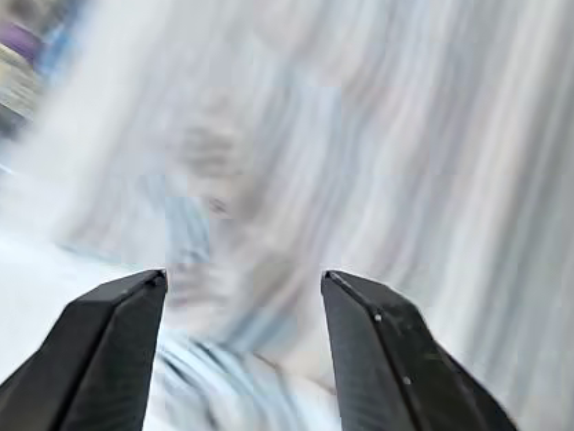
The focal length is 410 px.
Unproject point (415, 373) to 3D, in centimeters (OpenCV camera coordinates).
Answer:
(1.9, 2.3, 6.0)

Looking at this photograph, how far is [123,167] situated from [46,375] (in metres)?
0.286

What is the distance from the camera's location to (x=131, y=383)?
7.3cm

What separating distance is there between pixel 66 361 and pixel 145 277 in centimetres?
3.1

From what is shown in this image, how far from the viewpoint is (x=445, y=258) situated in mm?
132

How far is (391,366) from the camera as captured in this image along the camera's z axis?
0.199 ft

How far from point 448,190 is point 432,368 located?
92 mm

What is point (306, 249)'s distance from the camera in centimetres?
16.0

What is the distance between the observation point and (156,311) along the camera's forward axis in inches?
3.59

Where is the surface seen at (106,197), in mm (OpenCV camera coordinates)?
(-140, -14, 319)

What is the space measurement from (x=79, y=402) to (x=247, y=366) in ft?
0.336

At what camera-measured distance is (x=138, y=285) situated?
8.2cm

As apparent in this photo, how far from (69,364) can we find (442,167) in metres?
0.129

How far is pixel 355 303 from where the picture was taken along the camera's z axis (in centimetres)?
7.7

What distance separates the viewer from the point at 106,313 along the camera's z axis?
6.8 centimetres

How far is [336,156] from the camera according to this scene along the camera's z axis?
0.174 metres

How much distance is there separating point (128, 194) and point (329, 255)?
19.0cm

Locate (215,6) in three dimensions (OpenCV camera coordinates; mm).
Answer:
(-53, -152, 324)
